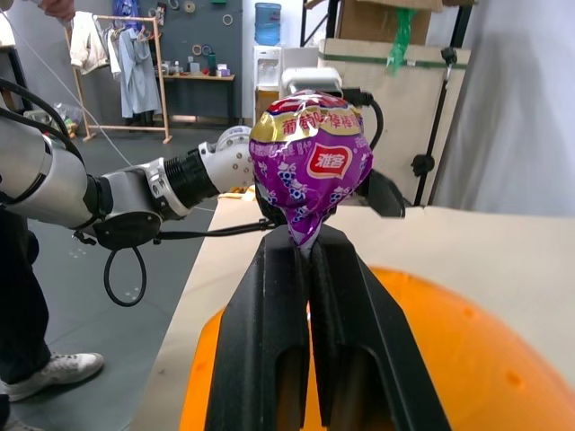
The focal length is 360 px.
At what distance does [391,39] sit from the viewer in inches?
42.05

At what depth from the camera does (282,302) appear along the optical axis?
66 millimetres

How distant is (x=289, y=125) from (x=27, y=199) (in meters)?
0.285

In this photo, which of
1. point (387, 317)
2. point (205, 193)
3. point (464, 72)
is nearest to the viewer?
point (387, 317)

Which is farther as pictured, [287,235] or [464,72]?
[464,72]

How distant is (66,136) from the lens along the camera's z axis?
0.318 metres

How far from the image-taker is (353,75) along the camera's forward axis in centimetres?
105.3

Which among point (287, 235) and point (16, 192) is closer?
point (287, 235)

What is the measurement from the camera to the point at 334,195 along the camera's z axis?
8.0 cm

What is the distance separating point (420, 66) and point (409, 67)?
0.121 feet

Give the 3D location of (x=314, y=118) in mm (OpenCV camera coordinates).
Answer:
(9, -22, 81)

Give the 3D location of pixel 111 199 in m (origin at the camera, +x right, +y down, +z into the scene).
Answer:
(-0.159, -0.013, 0.343)

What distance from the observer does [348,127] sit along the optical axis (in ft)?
0.268

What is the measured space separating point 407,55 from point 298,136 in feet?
3.721

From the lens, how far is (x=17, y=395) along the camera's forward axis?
1027 mm

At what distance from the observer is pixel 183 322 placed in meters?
0.408

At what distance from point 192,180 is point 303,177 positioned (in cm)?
30.6

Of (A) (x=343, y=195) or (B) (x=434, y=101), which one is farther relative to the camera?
(B) (x=434, y=101)

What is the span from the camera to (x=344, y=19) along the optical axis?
1.047m

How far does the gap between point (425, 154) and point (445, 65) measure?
27.2cm

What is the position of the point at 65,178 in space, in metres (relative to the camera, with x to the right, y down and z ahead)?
(-0.180, -0.030, 0.302)

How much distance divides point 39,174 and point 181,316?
21.7 centimetres

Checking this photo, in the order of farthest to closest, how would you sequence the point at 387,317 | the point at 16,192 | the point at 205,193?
the point at 205,193 → the point at 16,192 → the point at 387,317
